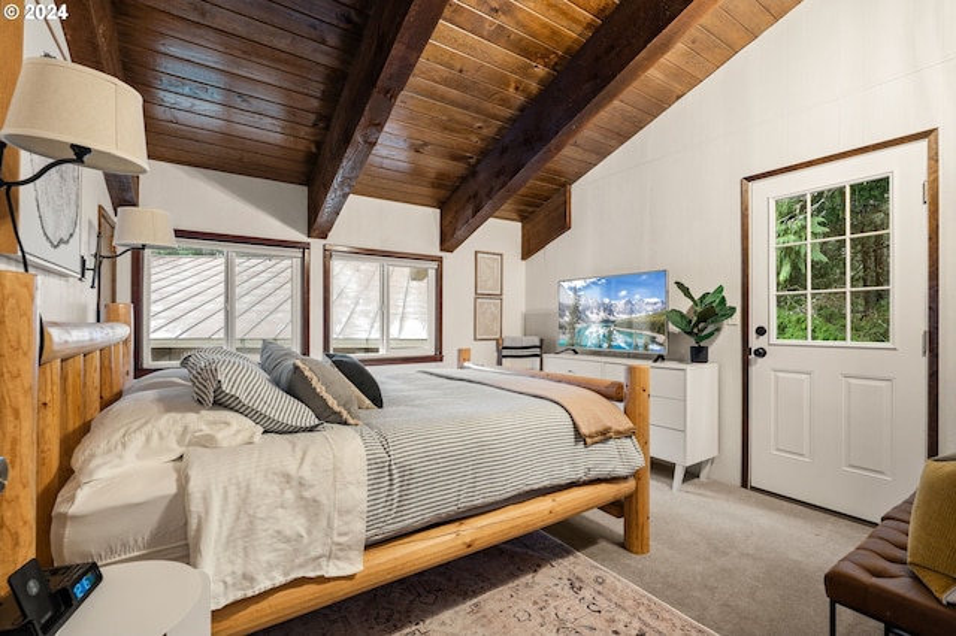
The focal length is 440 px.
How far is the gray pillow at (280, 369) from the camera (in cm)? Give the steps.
Opposite edges: (288, 346), (274, 383)
True size ≈ 17.8 cm
Size in the image = √((288 − 274)² + (383 − 346)²) = 40 px
Depth = focal length × true size / size in the image = 440 × 17.8 / 40 = 195.8 cm
